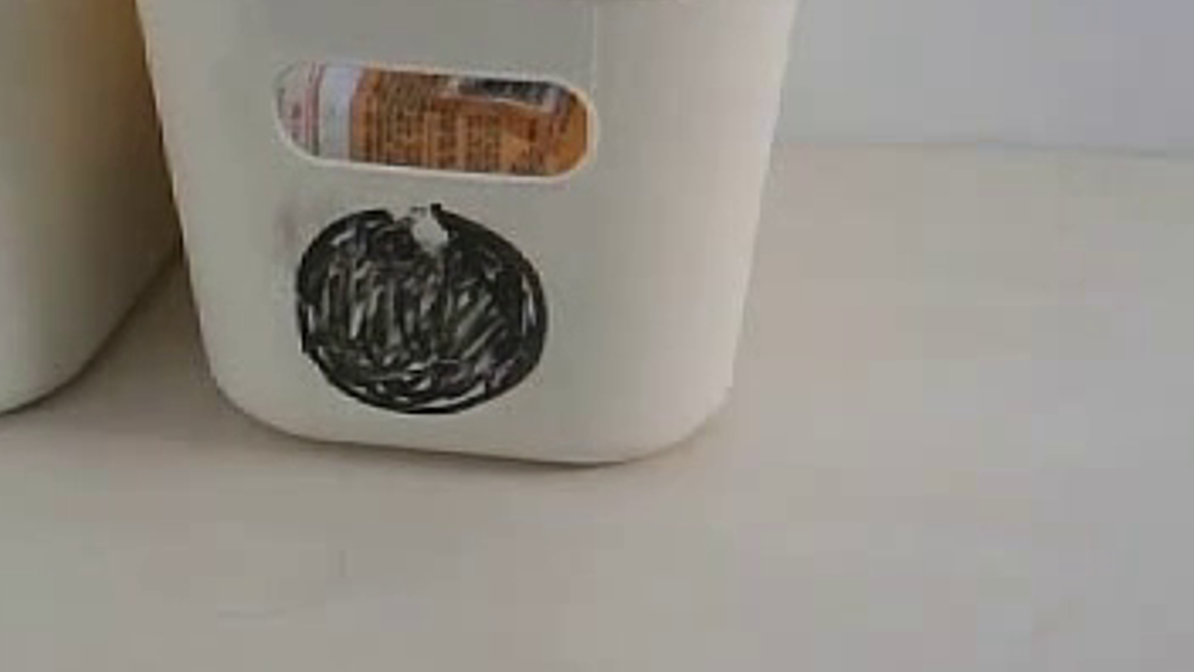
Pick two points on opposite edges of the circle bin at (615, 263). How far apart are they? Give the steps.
True size ≈ 15.6 cm
Edge pixels: (164, 112), (778, 112)
Size in the image = 778 - 164 = 614 px
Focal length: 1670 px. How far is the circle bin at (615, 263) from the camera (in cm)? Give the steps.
Depth = focal length × true size / size in the image = 1670 × 15.6 / 614 = 42.4 cm
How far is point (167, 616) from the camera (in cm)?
42.1
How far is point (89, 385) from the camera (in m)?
0.508
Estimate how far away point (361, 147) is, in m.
0.431
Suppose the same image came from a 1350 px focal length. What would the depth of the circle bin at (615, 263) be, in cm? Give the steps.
Depth = focal length × true size / size in the image = 1350 × 15.6 / 614 = 34.3 cm
